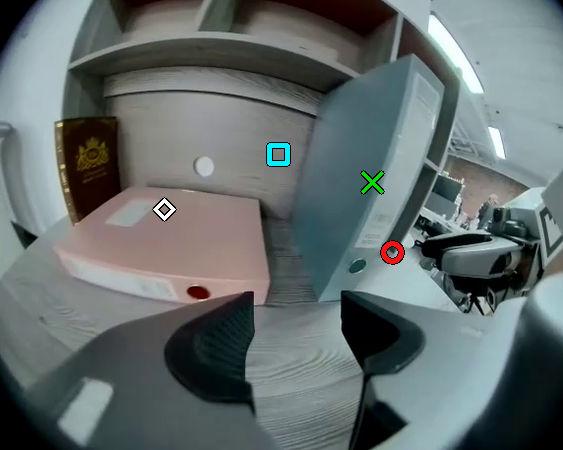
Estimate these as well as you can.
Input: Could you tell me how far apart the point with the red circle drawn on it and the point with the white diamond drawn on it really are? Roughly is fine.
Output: ~59 cm
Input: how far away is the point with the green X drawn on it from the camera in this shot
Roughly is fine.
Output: ~13 cm
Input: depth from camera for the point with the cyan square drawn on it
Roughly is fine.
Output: ~33 cm
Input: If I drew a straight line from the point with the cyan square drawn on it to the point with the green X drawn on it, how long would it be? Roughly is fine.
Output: ~26 cm
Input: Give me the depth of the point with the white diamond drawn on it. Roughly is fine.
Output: ~23 cm
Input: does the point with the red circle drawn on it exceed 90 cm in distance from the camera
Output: No
